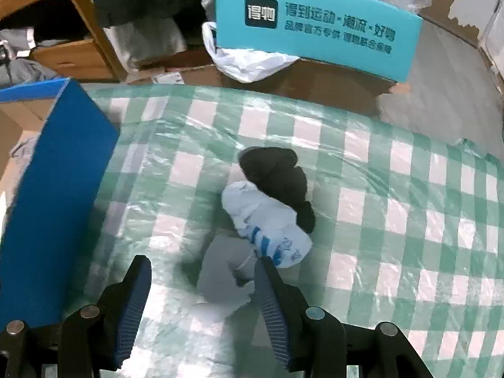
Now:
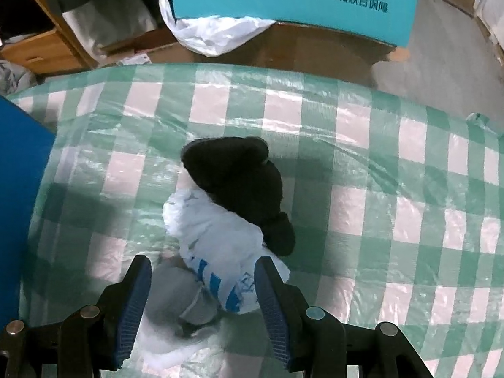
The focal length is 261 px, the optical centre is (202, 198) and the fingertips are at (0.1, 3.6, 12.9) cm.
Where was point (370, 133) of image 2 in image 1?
[369, 151]
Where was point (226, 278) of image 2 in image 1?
[273, 240]
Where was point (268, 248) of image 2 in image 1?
[297, 225]
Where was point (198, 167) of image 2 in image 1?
[252, 166]
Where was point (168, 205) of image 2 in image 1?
[226, 192]
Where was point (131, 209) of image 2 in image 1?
[192, 196]
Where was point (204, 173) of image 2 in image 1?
[255, 170]
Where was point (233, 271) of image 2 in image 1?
[277, 236]
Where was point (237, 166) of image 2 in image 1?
[278, 166]
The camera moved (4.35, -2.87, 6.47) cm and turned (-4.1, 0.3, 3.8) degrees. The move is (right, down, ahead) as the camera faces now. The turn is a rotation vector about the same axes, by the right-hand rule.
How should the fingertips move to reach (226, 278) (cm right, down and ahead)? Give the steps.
In image 1: (273, 240)
Lens distortion: small
Without the rotation = (273, 240) rotated by (4.1, -0.3, -3.8) degrees = (273, 216)
Shift in y = 216 - 278 = -62 px
Pixels from centre = 216 - 198 = 18 px
Depth = (focal length * move down - pixels from centre * move ahead) / shift = (261 * (-2.87) - 18 * 6.47) / (-62) = (-749.07 - 116.46) / (-62) = -865.53 / (-62) = 14.0 cm
Right of the camera ≈ 1.4 cm
Down from the camera ≈ 4.5 cm
From the fingertips = (right, down, depth) - fingertips = (1.4, 4.5, 14.0) - (0.1, 3.6, 12.9) = (1.3, 0.9, 1.1) cm
Is that point where the fingertips would close? maybe
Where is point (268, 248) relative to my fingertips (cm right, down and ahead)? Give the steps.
In image 1: (297, 225)
Lens distortion: small
Without the rotation = (297, 225) rotated by (4.1, -0.3, -3.8) degrees = (296, 200)
Shift in y = 200 - 248 = -48 px
Pixels from centre = 200 - 198 = 2 px
Depth = (focal length * move down - pixels from centre * move ahead) / shift = (261 * (-2.87) - 2 * 6.47) / (-48) = (-749.07 - 12.94) / (-48) = -762.01 / (-48) = 15.9 cm
Right of the camera ≈ 4.2 cm
Down from the camera ≈ 3.2 cm
From the fingertips = (right, down, depth) - fingertips = (4.2, 3.2, 15.9) - (0.1, 3.6, 12.9) = (4.1, -0.4, 3.0) cm
Is that point where the fingertips would close? no
